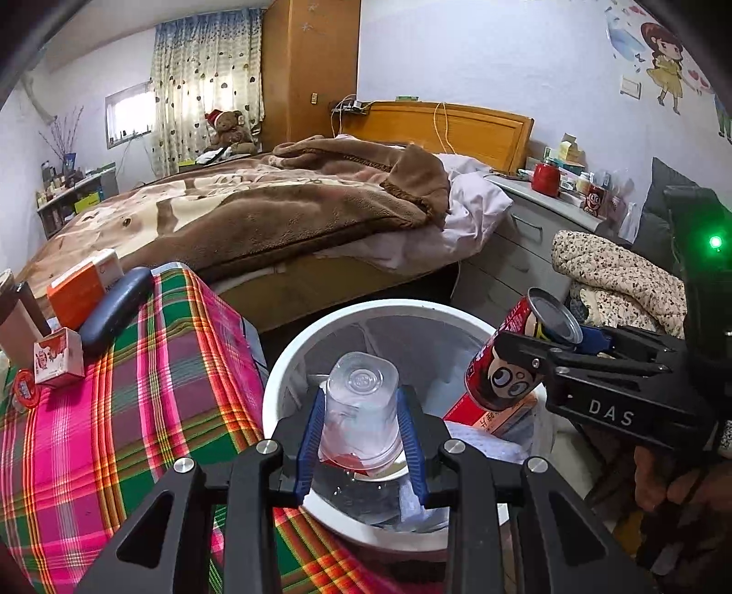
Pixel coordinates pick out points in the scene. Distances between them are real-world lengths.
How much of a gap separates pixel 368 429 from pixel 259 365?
339 millimetres

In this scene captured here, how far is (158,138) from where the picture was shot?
1.51 meters

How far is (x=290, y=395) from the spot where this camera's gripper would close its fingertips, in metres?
0.12

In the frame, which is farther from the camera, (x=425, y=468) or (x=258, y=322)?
(x=258, y=322)

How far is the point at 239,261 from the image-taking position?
54.1 centimetres

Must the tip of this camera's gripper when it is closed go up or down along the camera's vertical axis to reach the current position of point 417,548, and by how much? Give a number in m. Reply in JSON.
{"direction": "down", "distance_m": 0.098}

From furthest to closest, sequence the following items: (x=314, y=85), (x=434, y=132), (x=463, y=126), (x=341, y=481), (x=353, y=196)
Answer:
1. (x=314, y=85)
2. (x=434, y=132)
3. (x=463, y=126)
4. (x=353, y=196)
5. (x=341, y=481)

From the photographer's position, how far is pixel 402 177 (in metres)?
0.81

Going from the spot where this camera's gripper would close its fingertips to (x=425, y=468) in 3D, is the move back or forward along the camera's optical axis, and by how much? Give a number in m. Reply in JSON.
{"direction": "back", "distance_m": 0.059}

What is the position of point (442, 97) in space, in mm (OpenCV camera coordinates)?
(413, -1161, 1079)

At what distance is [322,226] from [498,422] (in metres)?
0.53

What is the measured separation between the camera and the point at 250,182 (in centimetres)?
103.9

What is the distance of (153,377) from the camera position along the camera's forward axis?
0.20 m

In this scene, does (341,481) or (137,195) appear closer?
(341,481)

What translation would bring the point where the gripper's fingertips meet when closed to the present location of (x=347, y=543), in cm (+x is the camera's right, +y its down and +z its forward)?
(-0.9, 10.8, 0.7)

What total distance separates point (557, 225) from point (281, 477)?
76.6cm

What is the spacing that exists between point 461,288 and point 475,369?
806mm

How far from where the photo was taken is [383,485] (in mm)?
212

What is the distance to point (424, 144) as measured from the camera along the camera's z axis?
120.8 centimetres

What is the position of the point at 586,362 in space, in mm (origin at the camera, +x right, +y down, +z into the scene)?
(102, 19, 97)

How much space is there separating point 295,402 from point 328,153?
3.838ft

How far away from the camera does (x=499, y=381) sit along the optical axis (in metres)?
0.17

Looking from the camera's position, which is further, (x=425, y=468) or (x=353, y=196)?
(x=353, y=196)

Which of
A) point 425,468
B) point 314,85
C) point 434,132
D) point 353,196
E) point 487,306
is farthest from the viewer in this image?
point 314,85

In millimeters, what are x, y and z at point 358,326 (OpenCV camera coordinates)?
(-4, 7, 291)

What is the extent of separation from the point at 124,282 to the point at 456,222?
72.1 cm

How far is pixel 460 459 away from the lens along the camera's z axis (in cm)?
7.0
